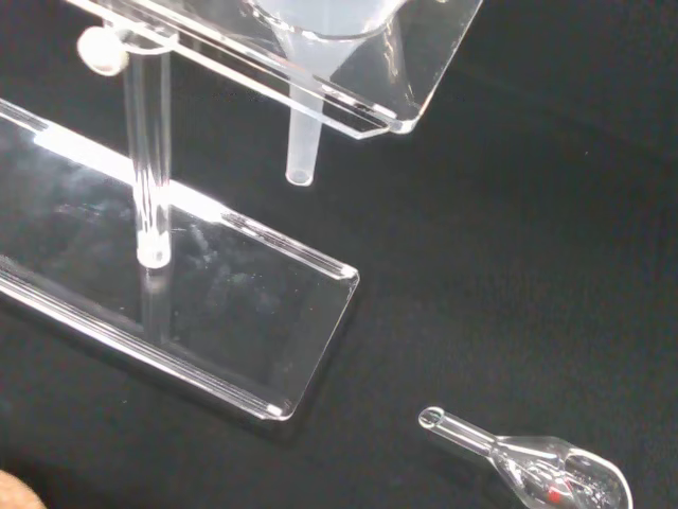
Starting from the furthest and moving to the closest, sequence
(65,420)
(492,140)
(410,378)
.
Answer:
(492,140) > (410,378) > (65,420)

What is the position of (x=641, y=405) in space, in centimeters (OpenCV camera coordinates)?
(16.7, 8.4, 36.4)

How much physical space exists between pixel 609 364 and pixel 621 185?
0.492 ft

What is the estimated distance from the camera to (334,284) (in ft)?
1.18

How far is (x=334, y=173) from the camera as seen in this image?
0.41 m

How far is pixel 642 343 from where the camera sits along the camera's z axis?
38.9 centimetres

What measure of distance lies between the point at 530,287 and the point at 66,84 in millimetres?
306

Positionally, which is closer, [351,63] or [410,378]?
[351,63]

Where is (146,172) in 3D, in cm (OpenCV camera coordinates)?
(-8.2, -3.5, 27.4)

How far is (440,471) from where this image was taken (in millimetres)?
315

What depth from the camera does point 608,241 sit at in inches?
16.90

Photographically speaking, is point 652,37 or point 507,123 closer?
point 507,123

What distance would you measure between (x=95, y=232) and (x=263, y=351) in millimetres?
109

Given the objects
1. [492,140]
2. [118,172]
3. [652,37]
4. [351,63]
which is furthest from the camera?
[652,37]

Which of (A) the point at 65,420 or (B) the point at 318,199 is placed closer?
(A) the point at 65,420

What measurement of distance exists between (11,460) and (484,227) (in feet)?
0.94

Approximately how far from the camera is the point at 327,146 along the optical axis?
41.8 cm

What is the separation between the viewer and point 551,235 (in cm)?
42.0

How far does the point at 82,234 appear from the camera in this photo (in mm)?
340

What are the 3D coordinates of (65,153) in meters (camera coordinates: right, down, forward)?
(-0.155, -0.057, 0.366)

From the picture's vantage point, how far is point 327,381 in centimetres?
32.7

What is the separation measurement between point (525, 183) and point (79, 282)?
28.8cm

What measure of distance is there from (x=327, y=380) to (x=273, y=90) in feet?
0.62
